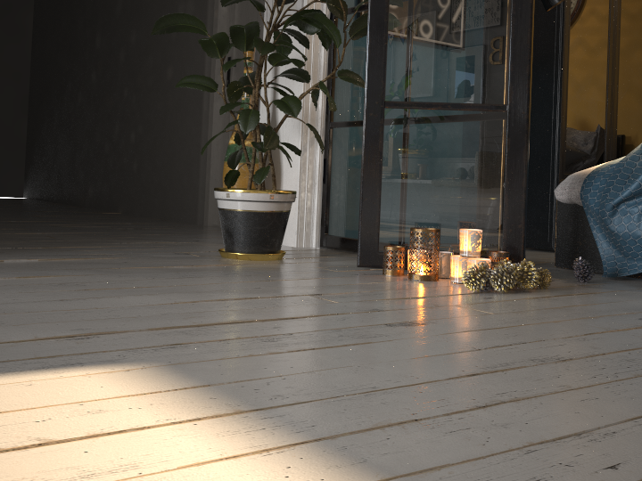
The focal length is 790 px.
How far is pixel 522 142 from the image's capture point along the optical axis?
9.85 ft

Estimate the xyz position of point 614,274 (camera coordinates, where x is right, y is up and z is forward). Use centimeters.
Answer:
(118, -14, 317)

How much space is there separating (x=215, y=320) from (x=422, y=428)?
86 cm

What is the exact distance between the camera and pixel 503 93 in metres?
3.01

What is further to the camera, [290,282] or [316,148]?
[316,148]

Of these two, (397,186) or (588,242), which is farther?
(588,242)

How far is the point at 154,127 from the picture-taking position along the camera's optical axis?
20.1 ft

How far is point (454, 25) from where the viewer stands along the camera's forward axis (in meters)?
3.02

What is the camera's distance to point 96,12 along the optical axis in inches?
284

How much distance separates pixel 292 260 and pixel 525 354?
1818 mm

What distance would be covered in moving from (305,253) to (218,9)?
2.41 meters

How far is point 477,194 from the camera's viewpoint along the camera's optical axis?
3.05 metres

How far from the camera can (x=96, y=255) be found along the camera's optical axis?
327 centimetres

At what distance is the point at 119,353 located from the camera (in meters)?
1.56

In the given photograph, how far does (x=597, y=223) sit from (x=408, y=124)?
91 cm

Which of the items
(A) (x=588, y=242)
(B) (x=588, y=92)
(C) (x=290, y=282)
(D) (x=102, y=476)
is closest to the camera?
(D) (x=102, y=476)

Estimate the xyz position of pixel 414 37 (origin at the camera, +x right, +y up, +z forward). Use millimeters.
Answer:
(368, 800, 3047)

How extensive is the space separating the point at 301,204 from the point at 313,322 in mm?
2137

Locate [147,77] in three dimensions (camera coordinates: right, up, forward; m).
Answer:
(-1.39, 1.30, 6.24)

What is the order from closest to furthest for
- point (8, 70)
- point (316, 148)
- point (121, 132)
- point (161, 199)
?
1. point (316, 148)
2. point (161, 199)
3. point (121, 132)
4. point (8, 70)

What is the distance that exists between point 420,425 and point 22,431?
0.54 metres

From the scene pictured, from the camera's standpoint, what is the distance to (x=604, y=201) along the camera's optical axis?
10.3 ft

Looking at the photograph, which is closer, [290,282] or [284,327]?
[284,327]
